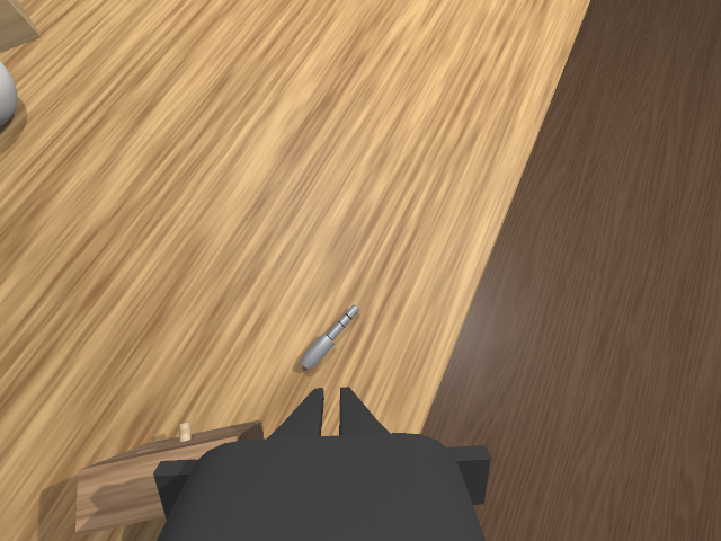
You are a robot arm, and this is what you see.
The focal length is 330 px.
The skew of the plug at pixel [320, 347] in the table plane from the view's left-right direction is 49°.
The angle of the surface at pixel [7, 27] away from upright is 0°.
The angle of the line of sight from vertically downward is 17°.
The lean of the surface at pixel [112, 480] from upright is 90°.
